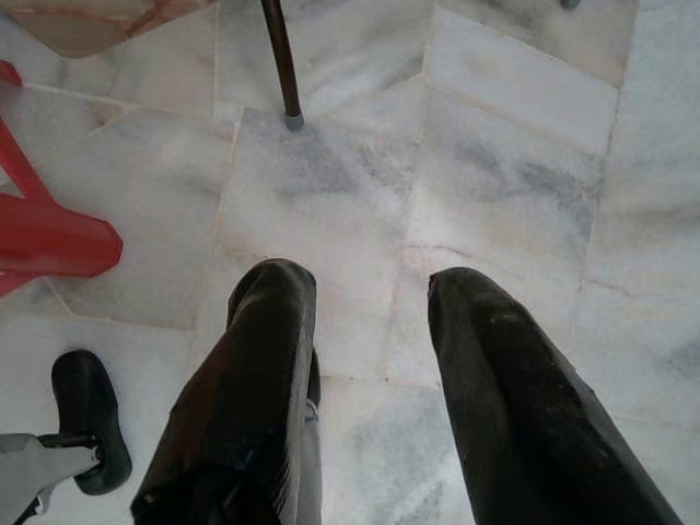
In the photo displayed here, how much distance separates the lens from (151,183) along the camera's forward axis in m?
0.622

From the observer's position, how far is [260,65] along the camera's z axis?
63.2cm

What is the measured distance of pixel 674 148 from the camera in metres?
0.660

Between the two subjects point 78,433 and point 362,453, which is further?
point 362,453

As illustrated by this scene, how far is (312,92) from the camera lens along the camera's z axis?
635mm

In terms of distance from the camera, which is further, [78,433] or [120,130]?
[120,130]

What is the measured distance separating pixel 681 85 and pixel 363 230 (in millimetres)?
533

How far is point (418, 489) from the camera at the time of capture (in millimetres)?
621

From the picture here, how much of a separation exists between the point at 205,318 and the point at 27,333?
23.8cm

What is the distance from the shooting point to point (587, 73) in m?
0.653

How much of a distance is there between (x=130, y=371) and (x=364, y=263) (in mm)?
361

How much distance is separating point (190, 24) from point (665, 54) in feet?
2.323

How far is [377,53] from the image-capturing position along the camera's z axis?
2.100 feet

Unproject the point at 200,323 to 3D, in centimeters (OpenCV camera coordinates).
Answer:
(-21.0, 9.6, 61.7)

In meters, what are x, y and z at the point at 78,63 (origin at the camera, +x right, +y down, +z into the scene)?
(-0.385, -0.271, 0.620)

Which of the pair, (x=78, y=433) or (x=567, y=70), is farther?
(x=567, y=70)

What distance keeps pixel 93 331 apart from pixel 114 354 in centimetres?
4.2

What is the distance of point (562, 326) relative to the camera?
64.6 centimetres

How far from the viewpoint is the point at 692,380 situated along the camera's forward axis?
0.655 metres

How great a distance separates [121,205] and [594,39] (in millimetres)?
736

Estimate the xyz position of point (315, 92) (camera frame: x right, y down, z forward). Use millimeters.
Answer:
(-49, -236, 635)
